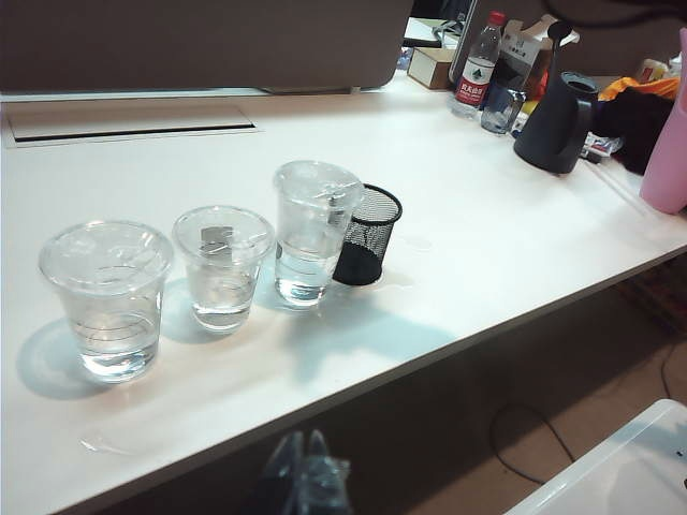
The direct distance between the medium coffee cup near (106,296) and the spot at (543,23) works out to 52.0 inches.
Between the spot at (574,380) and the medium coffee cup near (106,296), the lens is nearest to the medium coffee cup near (106,296).
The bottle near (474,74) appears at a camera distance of 45.7 inches.
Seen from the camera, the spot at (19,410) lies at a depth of 16.1 inches.
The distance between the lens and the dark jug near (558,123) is 39.3 inches.
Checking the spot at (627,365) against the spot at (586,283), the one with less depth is the spot at (586,283).
